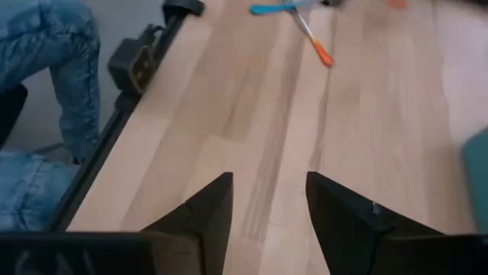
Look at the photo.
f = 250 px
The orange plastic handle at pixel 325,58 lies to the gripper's right.
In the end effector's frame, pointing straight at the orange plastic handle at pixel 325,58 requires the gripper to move up.
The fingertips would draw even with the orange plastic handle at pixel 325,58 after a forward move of 30.5 cm.
